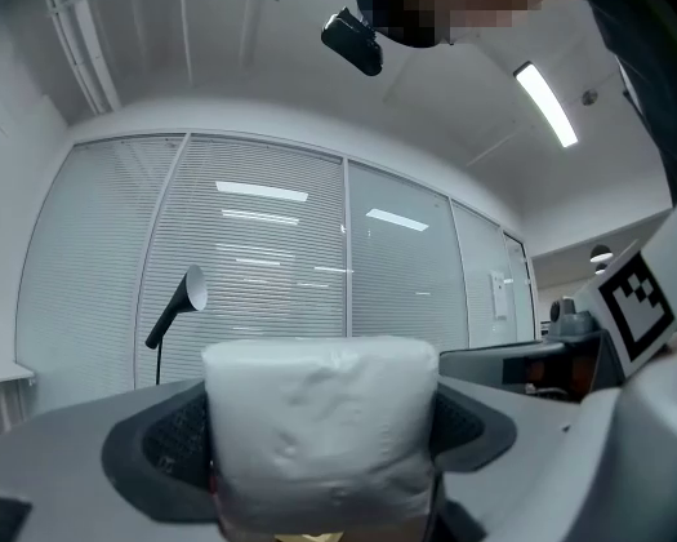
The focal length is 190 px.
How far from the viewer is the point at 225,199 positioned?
92.2 cm

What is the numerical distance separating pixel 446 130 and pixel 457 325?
94.83 inches

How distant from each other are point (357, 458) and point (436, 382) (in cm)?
5.0

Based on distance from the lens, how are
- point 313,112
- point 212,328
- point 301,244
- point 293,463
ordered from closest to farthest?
1. point 293,463
2. point 212,328
3. point 301,244
4. point 313,112

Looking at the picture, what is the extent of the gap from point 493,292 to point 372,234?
1499 millimetres

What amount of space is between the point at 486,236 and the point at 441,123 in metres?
1.510

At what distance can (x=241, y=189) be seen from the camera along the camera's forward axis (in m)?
0.973

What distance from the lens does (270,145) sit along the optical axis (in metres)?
1.121

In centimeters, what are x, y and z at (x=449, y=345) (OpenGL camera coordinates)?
(82.4, -53.1, -128.1)

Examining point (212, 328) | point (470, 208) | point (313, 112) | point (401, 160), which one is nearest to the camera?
point (212, 328)

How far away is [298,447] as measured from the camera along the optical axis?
58 millimetres

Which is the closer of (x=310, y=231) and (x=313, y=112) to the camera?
(x=310, y=231)

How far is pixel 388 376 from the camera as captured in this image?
0.072 meters

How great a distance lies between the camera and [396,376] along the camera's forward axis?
0.240 feet

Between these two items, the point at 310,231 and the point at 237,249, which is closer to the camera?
the point at 237,249

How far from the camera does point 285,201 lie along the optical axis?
41.62 inches

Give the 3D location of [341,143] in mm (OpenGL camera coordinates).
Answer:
(31, 958, -1345)

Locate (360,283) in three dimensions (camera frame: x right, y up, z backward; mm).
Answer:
(125, -69, -1105)

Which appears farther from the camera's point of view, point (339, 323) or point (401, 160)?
point (401, 160)

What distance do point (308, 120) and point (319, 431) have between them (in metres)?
1.752

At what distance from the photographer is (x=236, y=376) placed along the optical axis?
6.3cm

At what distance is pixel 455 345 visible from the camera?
1.310 metres

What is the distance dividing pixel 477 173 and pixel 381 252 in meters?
2.284
